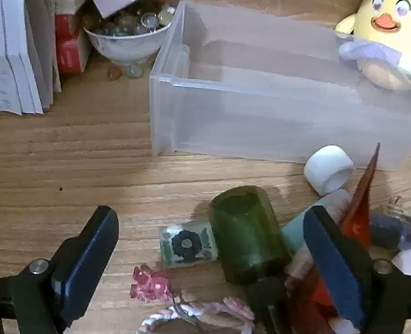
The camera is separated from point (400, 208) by 9 inches.
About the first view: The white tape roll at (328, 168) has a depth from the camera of 8 inches.
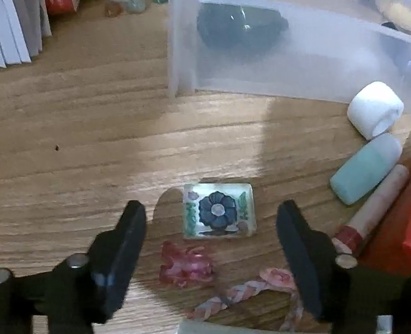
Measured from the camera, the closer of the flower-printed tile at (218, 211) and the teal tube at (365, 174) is the flower-printed tile.
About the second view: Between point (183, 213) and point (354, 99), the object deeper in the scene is point (354, 99).
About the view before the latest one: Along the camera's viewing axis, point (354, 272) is 3 inches out.
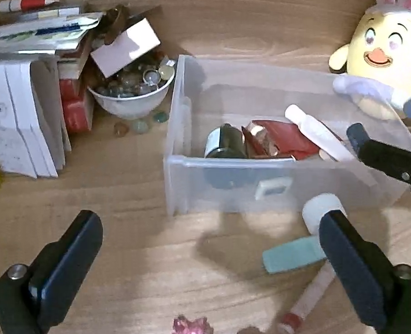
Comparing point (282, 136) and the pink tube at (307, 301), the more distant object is point (282, 136).
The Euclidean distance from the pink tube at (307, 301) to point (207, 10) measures 14 inches.
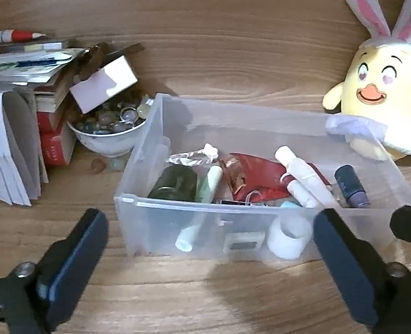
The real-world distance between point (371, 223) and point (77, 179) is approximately 12 inches.
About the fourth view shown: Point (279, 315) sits 8 inches from the camera.
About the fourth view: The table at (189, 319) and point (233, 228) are 3 inches apart.
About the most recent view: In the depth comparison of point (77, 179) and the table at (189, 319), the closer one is the table at (189, 319).
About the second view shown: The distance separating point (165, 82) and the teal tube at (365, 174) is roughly 6 inches.
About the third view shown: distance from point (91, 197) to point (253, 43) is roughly 12 inches
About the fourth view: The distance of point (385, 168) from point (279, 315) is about 7 inches.
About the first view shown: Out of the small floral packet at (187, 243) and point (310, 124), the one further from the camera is point (310, 124).
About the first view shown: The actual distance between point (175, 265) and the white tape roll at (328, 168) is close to 5 inches.
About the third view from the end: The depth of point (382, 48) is 6 inches.
